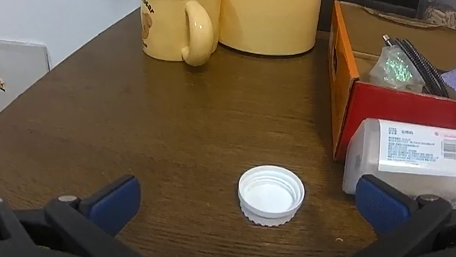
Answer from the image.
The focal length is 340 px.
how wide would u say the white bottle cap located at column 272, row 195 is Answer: Maybe 1.6 in.
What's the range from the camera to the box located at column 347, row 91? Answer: Depth: 9.1 in.
